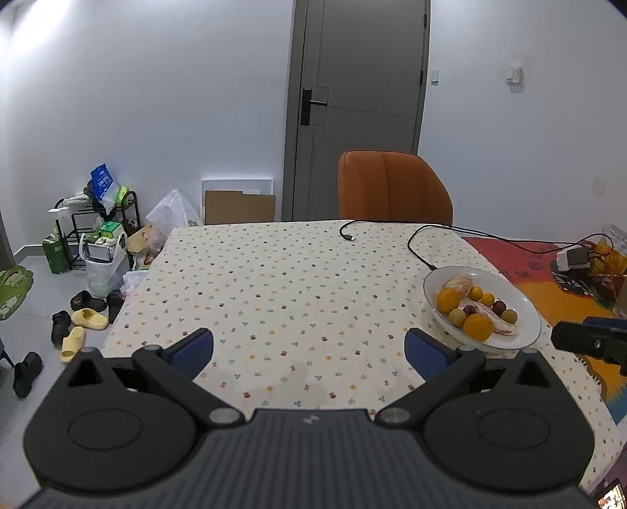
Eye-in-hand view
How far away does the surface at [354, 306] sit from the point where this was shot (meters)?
0.417 metres

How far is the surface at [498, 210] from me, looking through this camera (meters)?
1.114 metres

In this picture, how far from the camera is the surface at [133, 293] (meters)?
0.394 metres

